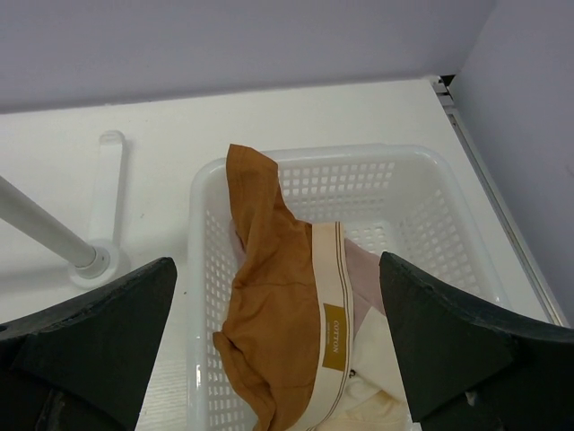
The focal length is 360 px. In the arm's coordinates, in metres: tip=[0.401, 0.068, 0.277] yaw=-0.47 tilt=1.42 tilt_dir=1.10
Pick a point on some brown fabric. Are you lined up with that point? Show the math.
Brown fabric: at (265, 343)
Going straight down, the gripper lands at: (276, 345)
Offset right in the picture ≈ -0.009 m
Offset up in the picture ≈ 0.002 m
Picture right, in the arm's axes = (cos(yaw), sin(yaw)) = (cos(-0.47), sin(-0.47)) = (0.892, -0.453)
Picture up, in the arm's axes = (-sin(yaw), cos(yaw)) = (0.453, 0.892)
Move = offset right × picture right + offset up × picture up = -0.009 × (0.892, -0.453) + 0.002 × (0.453, 0.892) = (-0.007, 0.006) m
Goal = tip + move = (0.401, 0.068) + (-0.007, 0.006) = (0.394, 0.074) m
Length of the move = √((-0.007)² + 0.006²) = 0.009 m
Lined up (within 0.02 m)? 0.009 < 0.02, so yes
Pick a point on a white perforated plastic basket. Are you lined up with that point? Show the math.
White perforated plastic basket: at (397, 199)
Going straight down, the gripper lands at: (276, 345)
Offset right in the picture ≈ 0.138 m
Offset up in the picture ≈ 0.171 m
Picture right, in the arm's axes = (cos(yaw), sin(yaw)) = (cos(-0.47), sin(-0.47)) = (0.892, -0.453)
Picture up, in the arm's axes = (-sin(yaw), cos(yaw)) = (0.453, 0.892)
Move = offset right × picture right + offset up × picture up = 0.138 × (0.892, -0.453) + 0.171 × (0.453, 0.892) = (0.201, 0.090) m
Goal = tip + move = (0.401, 0.068) + (0.201, 0.090) = (0.602, 0.158) m
Length of the move = √(0.201² + 0.090²) = 0.220 m
Lined up (within 0.02 m)? 0.220 ≥ 0.02, so no
